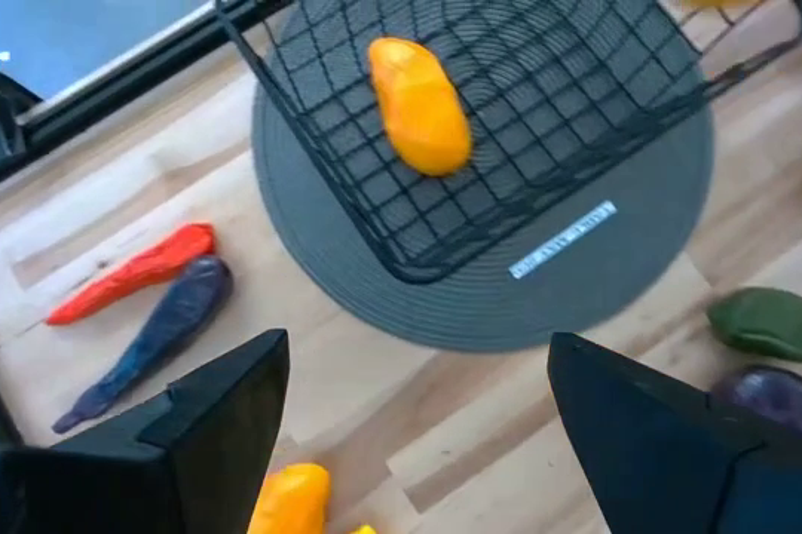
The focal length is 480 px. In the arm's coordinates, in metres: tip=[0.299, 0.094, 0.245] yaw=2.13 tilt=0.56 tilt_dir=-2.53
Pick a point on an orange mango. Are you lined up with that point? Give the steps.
Orange mango: pixel (419, 103)
Spot straight below the gripper: (411, 368)
Error right in the image ≈ 0.008 m
Error up in the image ≈ 0.188 m
Image right, in the arm's axes = (cos(yaw), sin(yaw)) = (cos(2.13), sin(2.13)) = (-0.531, 0.848)
Image up, in the arm's axes = (-sin(yaw), cos(yaw)) = (-0.848, -0.531)
Move = error right × image right + error up × image up = 0.008 × (-0.531, 0.848) + 0.188 × (-0.848, -0.531) = (-0.164, -0.093) m
Goal = tip + move = (0.299, 0.094) + (-0.164, -0.093) = (0.135, 0.001) m
Distance to move = √((-0.164)² + (-0.093)²) = 0.189 m
Lined up (within 0.02 m)? 0.189 ≥ 0.02, so no
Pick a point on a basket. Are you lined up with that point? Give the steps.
Basket: pixel (575, 73)
Spot straight below the gripper: (411, 368)
Error right in the image ≈ 0.139 m
Error up in the image ≈ 0.241 m
Image right, in the arm's axes = (cos(yaw), sin(yaw)) = (cos(2.13), sin(2.13)) = (-0.531, 0.848)
Image up, in the arm's axes = (-sin(yaw), cos(yaw)) = (-0.848, -0.531)
Move = error right × image right + error up × image up = 0.139 × (-0.531, 0.848) + 0.241 × (-0.848, -0.531) = (-0.278, -0.010) m
Goal = tip + move = (0.299, 0.094) + (-0.278, -0.010) = (0.021, 0.084) m
Distance to move = √((-0.278)² + (-0.010)²) = 0.278 m
Lined up (within 0.02 m)? 0.278 ≥ 0.02, so no
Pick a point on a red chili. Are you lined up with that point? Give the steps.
Red chili: pixel (159, 264)
Spot straight below the gripper: (411, 368)
Error right in the image ≈ -0.187 m
Error up in the image ≈ 0.076 m
Image right, in the arm's axes = (cos(yaw), sin(yaw)) = (cos(2.13), sin(2.13)) = (-0.531, 0.848)
Image up, in the arm's axes = (-sin(yaw), cos(yaw)) = (-0.848, -0.531)
Move = error right × image right + error up × image up = -0.187 × (-0.531, 0.848) + 0.076 × (-0.848, -0.531) = (0.035, -0.199) m
Goal = tip + move = (0.299, 0.094) + (0.035, -0.199) = (0.334, -0.105) m
Distance to move = √(0.035² + (-0.199)²) = 0.202 m
Lined up (within 0.02 m)? 0.202 ≥ 0.02, so no
